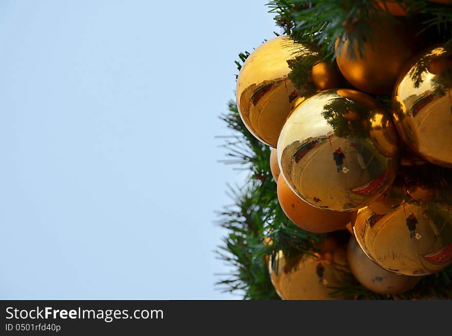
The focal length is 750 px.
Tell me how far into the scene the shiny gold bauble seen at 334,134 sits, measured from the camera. 90.5cm
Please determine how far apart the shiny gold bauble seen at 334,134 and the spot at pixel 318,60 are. 15.9cm
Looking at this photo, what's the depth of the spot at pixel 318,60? 102.4cm
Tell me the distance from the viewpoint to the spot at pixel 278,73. 101.7cm
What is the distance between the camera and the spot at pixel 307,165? 91.9cm
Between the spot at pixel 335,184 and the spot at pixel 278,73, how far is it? 19.3cm
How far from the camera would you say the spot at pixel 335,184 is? 90.9cm
